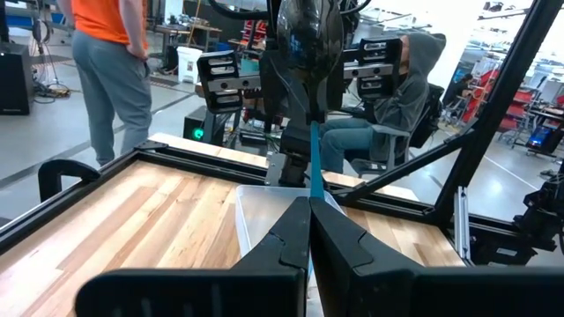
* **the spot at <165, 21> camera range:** 187.6 in
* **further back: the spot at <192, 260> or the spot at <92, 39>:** the spot at <92, 39>
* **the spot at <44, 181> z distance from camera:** 20.3 in
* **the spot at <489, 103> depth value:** 22.3 in
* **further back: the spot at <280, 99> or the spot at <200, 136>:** the spot at <200, 136>
